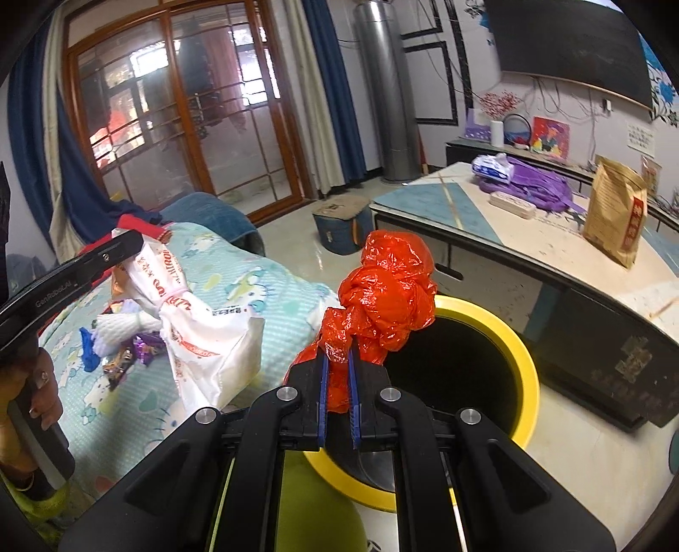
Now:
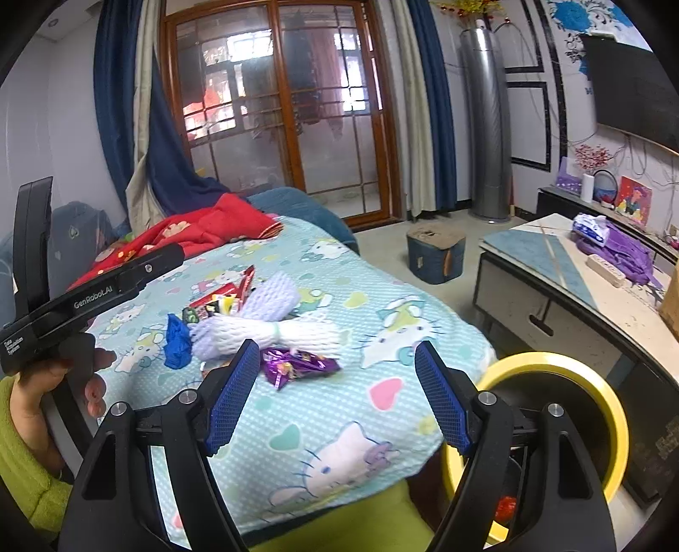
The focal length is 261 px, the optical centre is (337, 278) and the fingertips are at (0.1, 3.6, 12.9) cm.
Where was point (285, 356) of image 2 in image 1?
[147, 337]
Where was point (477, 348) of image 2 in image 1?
[308, 302]
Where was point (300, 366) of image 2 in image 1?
[156, 343]
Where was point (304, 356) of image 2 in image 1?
[158, 335]
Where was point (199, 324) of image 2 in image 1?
[96, 328]
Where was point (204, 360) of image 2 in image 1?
[104, 356]
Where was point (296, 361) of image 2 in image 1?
[153, 340]
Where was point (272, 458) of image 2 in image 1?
[141, 419]
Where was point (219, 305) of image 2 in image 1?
[112, 311]
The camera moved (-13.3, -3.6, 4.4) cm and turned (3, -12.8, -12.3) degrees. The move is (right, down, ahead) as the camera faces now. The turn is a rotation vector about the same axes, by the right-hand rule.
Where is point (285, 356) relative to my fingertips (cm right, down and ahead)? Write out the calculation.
In image 1: (147, 337)
Lens distortion: too large to triangulate
Estimated depth ≈ 25.3 cm
Right of the camera ≈ -5.3 cm
Down from the camera ≈ 7.9 cm
From the fingertips = (right, down, depth) − fingertips = (-5.3, 7.9, 25.3) − (0.1, 3.6, 12.9) = (-5.4, 4.3, 12.4) cm
Between the fingers? no
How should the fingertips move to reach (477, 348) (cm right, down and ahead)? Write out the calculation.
In image 1: (308, 302)
Lens distortion: too large to triangulate
Estimated depth ≈ 25.6 cm
Right of the camera ≈ 15.8 cm
Down from the camera ≈ 7.9 cm
From the fingertips = (right, down, depth) − fingertips = (15.8, 7.9, 25.6) − (0.1, 3.6, 12.9) = (15.7, 4.3, 12.7) cm
Between the fingers? no
